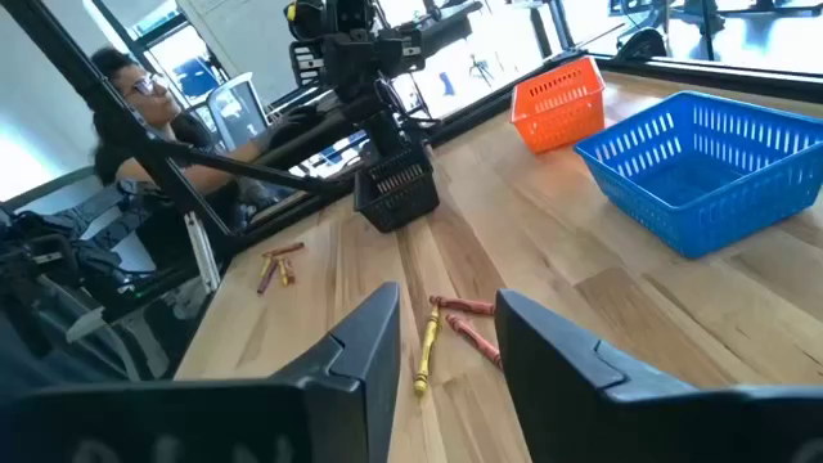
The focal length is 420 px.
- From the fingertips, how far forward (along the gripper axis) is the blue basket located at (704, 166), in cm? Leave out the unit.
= 26.3
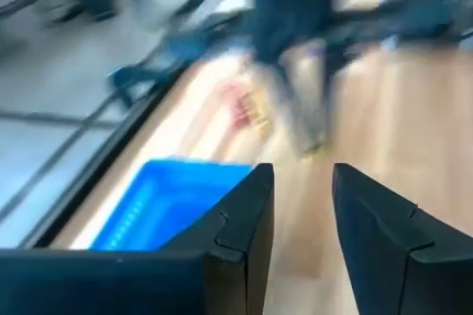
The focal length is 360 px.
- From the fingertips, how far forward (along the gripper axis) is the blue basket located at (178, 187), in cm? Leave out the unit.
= 21.5
